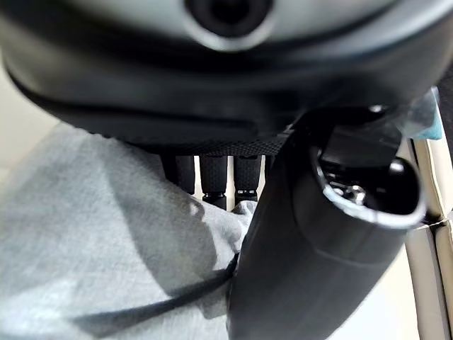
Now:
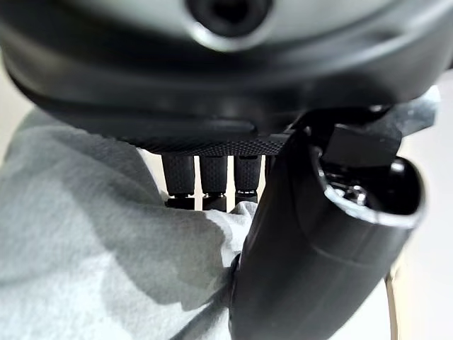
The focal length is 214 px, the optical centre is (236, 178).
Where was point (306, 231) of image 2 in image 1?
on the gripper
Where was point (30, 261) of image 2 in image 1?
out of view
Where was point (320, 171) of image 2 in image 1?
on the gripper
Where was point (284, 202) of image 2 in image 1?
on the gripper
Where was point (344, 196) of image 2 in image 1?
on the gripper
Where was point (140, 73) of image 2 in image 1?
on the gripper
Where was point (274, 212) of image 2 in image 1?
on the gripper
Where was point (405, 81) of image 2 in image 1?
on the gripper
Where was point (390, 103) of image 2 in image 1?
on the gripper
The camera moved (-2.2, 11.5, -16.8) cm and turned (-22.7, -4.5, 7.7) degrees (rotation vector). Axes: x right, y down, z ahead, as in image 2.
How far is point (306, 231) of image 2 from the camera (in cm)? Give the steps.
Match in image 1: it moves with the camera, so can't triangulate
Depth ~ 6.8 cm
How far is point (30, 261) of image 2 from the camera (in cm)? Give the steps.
Match in image 1: out of view, so can't triangulate
Depth ~ 7.8 cm
